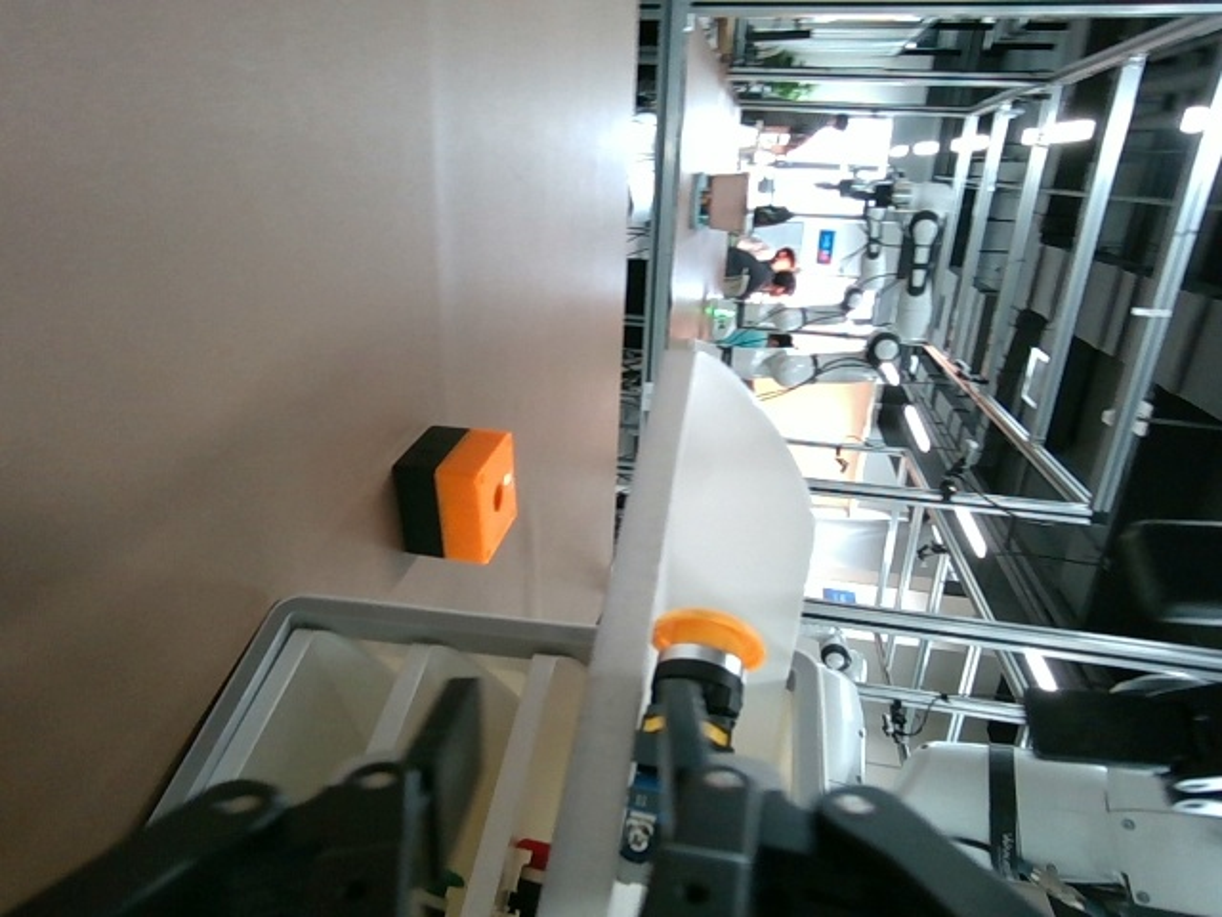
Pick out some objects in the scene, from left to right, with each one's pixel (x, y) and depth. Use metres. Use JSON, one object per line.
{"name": "orange and black block", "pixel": [455, 488], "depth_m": 0.516}
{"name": "red plastic object", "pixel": [539, 851], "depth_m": 0.359}

